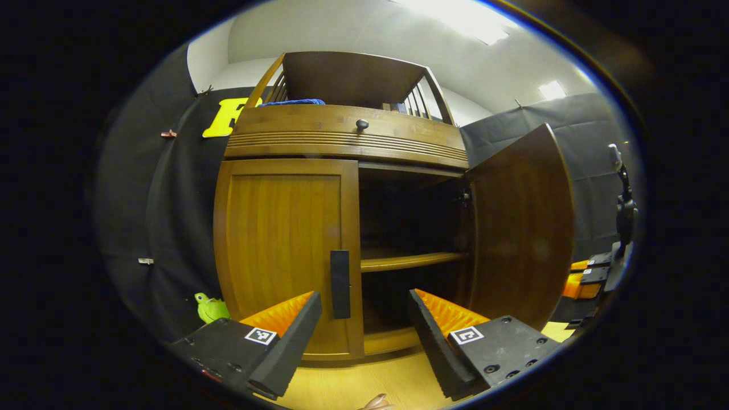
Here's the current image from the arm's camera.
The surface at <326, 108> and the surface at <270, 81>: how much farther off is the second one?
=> 490 mm
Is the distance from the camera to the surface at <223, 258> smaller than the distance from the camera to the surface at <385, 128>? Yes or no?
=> yes
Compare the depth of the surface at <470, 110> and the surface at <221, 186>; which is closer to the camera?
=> the surface at <221, 186>
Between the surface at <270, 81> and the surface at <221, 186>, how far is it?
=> 1141 mm
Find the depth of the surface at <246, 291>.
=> 259 mm
